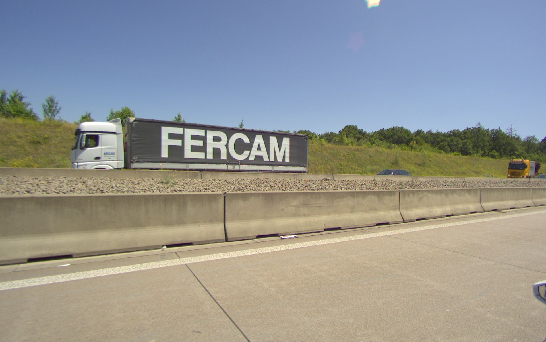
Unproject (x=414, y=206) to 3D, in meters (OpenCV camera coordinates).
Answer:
(4.84, 1.11, 9.74)

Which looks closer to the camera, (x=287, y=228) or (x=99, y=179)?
(x=287, y=228)

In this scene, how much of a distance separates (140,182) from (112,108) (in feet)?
108

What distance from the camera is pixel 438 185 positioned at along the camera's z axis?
43.2 feet

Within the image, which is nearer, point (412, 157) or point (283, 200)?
point (283, 200)

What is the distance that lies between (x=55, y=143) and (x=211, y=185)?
85.7 ft

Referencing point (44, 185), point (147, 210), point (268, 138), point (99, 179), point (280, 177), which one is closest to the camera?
point (147, 210)

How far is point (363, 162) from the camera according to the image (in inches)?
1843

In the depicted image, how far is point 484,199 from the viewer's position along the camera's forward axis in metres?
12.9

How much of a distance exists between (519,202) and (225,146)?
17.7 m

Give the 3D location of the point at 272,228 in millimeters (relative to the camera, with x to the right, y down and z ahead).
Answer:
(-77, 1281, 6700)

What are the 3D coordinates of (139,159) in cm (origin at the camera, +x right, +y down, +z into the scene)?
(-834, -80, 1722)

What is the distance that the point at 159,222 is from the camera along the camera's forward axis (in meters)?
5.54

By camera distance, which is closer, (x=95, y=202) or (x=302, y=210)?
(x=95, y=202)

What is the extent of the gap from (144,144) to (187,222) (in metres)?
13.4

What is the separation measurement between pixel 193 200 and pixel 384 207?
19.8 feet

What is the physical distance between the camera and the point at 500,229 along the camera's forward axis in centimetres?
787

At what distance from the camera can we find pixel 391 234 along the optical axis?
6989 mm

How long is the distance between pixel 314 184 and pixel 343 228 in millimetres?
2449

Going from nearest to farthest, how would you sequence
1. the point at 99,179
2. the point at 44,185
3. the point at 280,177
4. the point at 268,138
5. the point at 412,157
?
the point at 44,185
the point at 99,179
the point at 280,177
the point at 268,138
the point at 412,157

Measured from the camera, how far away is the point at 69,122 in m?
28.8

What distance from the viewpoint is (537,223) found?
8996 mm

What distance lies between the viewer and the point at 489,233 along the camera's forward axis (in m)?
7.41
